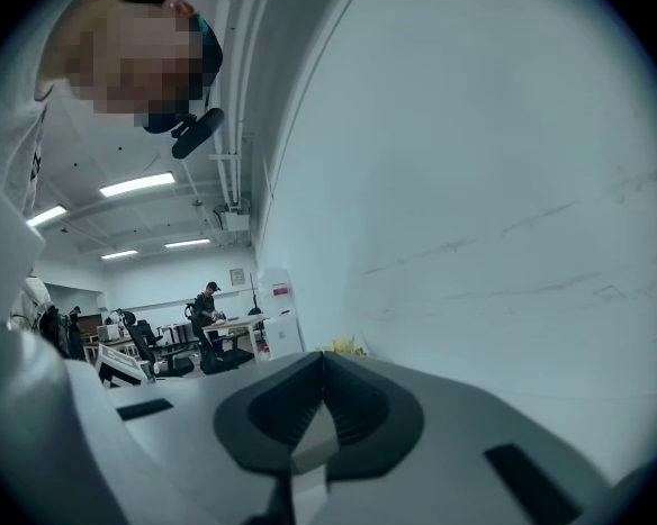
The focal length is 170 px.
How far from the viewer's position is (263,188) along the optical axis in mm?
2134

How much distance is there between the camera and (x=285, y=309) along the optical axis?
4.585ft

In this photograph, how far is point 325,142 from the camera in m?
0.630

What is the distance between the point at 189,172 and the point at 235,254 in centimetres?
291.0

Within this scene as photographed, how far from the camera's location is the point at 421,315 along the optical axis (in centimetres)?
36.4

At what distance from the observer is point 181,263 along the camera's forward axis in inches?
155.09

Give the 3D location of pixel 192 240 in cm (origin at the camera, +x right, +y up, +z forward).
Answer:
(-330.6, 57.2, 347.4)

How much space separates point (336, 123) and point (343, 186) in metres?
0.257

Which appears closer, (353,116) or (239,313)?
(353,116)

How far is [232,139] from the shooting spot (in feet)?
4.578

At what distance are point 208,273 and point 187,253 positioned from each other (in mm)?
895

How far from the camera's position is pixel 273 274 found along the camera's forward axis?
1.424 metres

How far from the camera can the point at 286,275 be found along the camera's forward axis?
1.459 meters

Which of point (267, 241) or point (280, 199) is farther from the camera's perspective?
point (267, 241)

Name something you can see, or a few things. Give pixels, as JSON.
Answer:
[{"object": "white tabletop", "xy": [504, 207]}]

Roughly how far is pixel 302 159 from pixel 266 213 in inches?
55.73

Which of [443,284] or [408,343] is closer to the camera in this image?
[443,284]

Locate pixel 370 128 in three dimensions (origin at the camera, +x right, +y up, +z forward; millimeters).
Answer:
(122, 383, 410)
